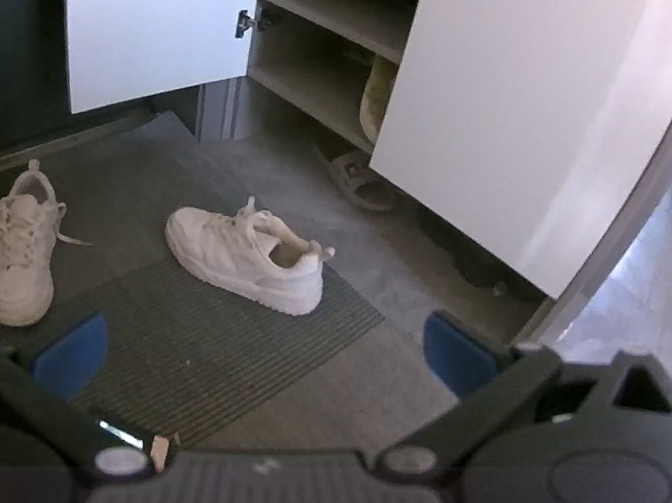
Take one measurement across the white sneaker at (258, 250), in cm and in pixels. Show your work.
Actual span ≈ 27.2 cm
Edges: (171, 215), (321, 276)
Span in pixels = √((321 − 171)² + (276 − 215)²) = 162 px
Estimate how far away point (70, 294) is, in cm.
73.6
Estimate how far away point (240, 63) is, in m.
1.002
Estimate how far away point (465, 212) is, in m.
0.716
